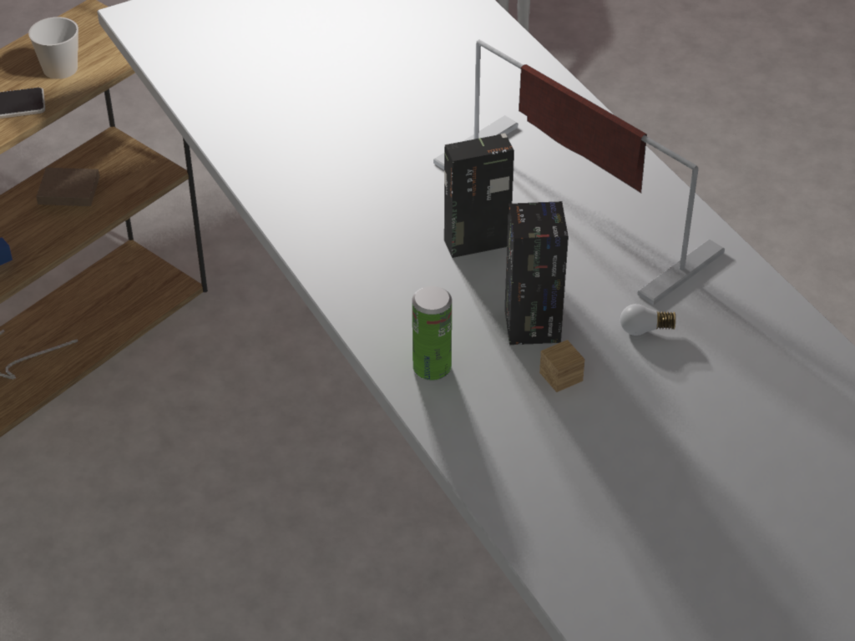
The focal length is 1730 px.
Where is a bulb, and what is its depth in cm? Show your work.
Location: (645, 320)
Endpoints: (620, 319), (675, 319)
Size in pixels = 675 - 620 = 55 px
Actual size ≈ 7.6 cm
Distance = focal length × actual size / size in pixels = 1730 × 7.6 / 55 = 239.1 cm
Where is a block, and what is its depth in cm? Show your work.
Location: (562, 365)
Endpoints: (541, 374), (582, 357)
Size in pixels = √((582 - 541)² + (374 - 357)²) = 44 px
Actual size ≈ 6.2 cm
Distance = focal length × actual size / size in pixels = 1730 × 6.2 / 44 = 243.8 cm
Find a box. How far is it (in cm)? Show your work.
Location: (478, 194)
Endpoints: (444, 195), (512, 195)
Size in pixels = 512 - 444 = 68 px
Actual size ≈ 9.8 cm
Distance = focal length × actual size / size in pixels = 1730 × 9.8 / 68 = 249.3 cm
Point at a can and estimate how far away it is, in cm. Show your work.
Location: (432, 333)
Endpoints: (412, 333), (451, 333)
Size in pixels = 451 - 412 = 39 px
Actual size ≈ 5.1 cm
Distance = focal length × actual size / size in pixels = 1730 × 5.1 / 39 = 226.2 cm
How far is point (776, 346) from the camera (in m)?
2.400
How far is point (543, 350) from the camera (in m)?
2.336
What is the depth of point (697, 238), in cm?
256.4
